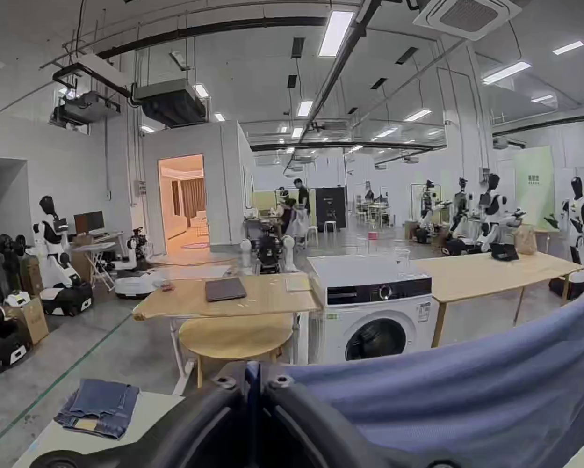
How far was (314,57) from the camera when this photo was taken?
6517mm

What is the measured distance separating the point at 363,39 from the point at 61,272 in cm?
786.2

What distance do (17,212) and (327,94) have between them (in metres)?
6.85

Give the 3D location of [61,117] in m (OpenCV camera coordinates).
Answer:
(-4.428, -2.438, 3.584)

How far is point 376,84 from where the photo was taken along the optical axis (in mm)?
8417

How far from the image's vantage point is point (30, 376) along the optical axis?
3.934ft

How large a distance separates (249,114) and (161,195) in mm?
4408

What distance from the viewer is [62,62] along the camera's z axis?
2838 millimetres

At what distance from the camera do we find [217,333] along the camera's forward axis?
1566 millimetres

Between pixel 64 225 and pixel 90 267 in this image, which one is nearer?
pixel 64 225

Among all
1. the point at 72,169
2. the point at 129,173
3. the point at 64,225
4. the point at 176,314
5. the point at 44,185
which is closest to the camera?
the point at 176,314

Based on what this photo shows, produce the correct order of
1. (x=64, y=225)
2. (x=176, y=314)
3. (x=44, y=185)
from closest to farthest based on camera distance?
(x=176, y=314), (x=64, y=225), (x=44, y=185)

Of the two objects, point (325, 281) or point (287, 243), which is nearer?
point (325, 281)

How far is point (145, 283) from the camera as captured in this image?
3.19 meters

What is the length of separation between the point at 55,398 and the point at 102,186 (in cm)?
495.0

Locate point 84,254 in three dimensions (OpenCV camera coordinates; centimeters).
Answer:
(-323.4, 30.1, 330.4)

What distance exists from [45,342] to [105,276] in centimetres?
189.1

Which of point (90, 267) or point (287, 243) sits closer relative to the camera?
point (287, 243)

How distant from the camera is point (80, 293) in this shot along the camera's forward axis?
2.52m

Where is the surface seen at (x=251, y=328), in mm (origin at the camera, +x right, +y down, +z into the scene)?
(-249, 614, 1637)

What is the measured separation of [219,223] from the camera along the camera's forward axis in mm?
5955

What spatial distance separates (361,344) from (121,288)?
3.20 m

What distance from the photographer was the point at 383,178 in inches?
305.99
